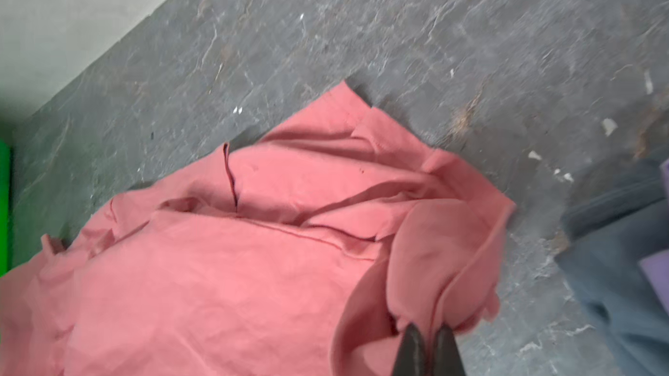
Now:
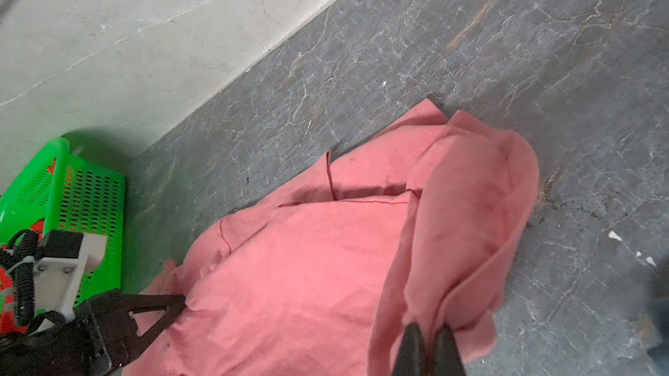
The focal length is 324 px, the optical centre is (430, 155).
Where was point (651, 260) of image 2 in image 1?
[569, 176]
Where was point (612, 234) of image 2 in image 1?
[532, 154]
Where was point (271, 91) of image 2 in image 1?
[177, 34]
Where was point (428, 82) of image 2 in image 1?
[349, 11]
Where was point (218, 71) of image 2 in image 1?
[116, 16]
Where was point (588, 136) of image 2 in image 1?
[511, 56]
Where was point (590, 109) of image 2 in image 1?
[513, 27]
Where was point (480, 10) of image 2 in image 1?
out of view
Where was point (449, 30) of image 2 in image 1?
out of view
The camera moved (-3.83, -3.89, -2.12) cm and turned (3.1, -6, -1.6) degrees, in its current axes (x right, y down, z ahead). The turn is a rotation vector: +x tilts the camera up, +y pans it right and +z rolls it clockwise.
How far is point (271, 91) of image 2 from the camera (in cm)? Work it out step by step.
In image 1: (177, 34)
Lens distortion: small, but non-square pixels can throw off triangulation
Depth ≈ 45.0 cm
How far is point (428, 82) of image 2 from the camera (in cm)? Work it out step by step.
In image 1: (349, 11)
Lens distortion: small, but non-square pixels can throw off triangulation
Depth ≈ 33.3 cm
